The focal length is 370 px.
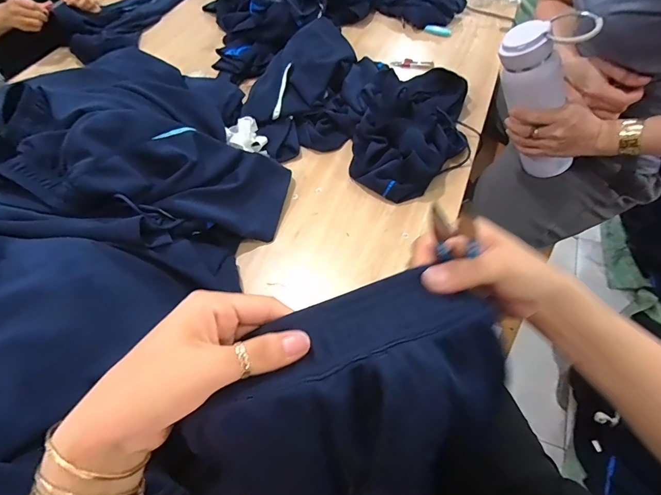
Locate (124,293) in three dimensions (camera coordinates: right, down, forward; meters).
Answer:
(-0.224, 0.050, 0.407)

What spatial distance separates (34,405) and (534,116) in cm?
67.4

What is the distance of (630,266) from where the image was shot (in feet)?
4.393

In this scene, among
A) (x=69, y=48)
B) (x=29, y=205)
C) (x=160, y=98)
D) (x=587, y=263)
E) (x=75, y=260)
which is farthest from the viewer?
(x=587, y=263)

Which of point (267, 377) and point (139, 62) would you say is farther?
point (139, 62)

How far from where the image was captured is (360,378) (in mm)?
210

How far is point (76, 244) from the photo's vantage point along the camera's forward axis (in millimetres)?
431

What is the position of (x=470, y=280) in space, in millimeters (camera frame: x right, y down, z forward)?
(92, 22, 243)

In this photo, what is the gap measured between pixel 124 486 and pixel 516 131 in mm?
633

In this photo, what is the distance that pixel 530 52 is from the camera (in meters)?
0.489

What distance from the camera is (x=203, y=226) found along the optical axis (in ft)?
1.902

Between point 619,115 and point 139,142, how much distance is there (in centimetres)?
73.0

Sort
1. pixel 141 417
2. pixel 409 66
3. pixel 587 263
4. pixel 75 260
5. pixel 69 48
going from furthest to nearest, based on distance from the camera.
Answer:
pixel 587 263 → pixel 69 48 → pixel 409 66 → pixel 75 260 → pixel 141 417

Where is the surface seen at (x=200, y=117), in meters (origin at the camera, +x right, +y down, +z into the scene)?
(-0.227, -0.228, 0.643)

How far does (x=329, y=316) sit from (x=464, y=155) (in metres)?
0.551

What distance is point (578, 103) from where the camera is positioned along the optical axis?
0.545 m

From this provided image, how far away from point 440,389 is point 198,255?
415 mm

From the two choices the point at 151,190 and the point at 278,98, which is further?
the point at 278,98

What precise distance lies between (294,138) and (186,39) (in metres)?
0.622

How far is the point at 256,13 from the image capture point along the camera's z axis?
0.877 m

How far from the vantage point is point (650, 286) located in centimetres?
126.8

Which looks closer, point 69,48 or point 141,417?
point 141,417

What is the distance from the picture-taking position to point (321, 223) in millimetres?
642
